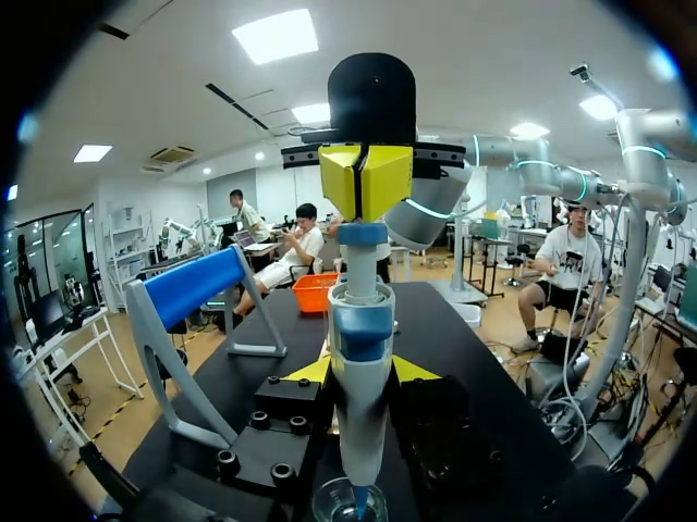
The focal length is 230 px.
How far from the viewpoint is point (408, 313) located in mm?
697

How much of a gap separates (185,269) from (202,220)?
305.0 cm

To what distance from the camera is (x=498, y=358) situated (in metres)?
1.455

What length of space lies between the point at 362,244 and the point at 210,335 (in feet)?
8.599

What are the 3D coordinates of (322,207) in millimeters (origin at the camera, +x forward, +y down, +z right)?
(5386, -1574, -886)

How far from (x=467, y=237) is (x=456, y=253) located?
0.423 m

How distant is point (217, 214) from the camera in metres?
5.485

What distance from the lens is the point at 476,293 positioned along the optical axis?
250.8 cm

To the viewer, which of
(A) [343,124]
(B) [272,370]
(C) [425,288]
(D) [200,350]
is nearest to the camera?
(A) [343,124]

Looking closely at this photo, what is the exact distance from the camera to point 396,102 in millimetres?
137

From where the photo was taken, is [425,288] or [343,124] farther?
[425,288]

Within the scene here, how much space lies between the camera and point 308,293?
2.360 feet

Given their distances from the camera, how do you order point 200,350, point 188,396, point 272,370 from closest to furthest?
1. point 188,396
2. point 272,370
3. point 200,350

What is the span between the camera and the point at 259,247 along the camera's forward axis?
102.97 inches

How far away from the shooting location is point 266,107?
7.482ft

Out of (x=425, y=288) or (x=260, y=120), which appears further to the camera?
(x=260, y=120)

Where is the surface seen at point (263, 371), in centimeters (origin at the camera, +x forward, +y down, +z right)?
(44.7, 22.0, -21.4)

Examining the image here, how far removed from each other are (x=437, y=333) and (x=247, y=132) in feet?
13.093

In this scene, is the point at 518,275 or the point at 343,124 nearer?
the point at 343,124

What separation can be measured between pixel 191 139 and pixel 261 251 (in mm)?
2439

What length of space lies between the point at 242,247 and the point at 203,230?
0.696 meters

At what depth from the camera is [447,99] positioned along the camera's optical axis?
236.4 cm

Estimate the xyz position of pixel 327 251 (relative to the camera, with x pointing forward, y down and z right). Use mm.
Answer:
(4259, -382, -600)
